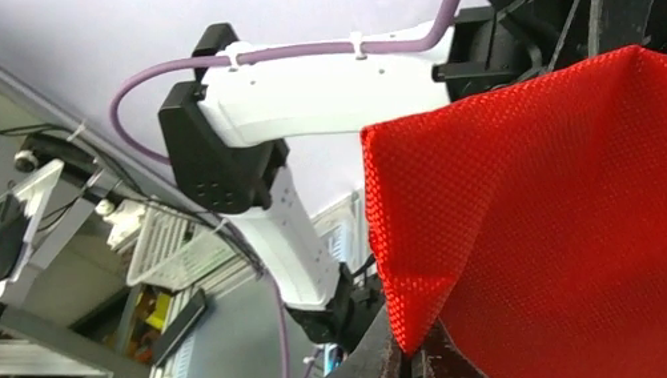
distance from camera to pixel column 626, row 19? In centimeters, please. The camera is 19.0 cm from pixel column 626, row 19.
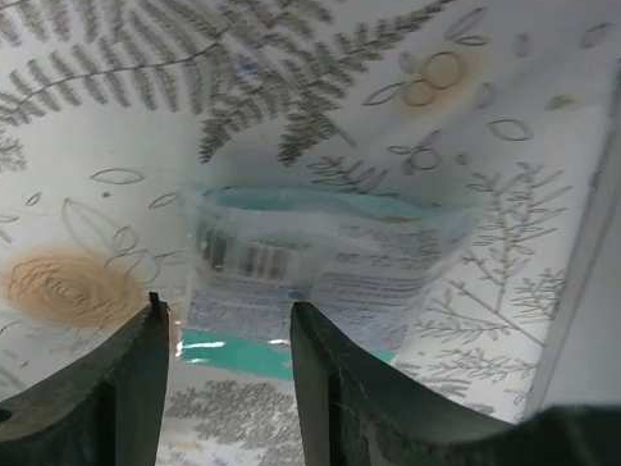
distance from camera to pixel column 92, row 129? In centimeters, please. The camera is 11.8 cm from pixel column 92, row 129.
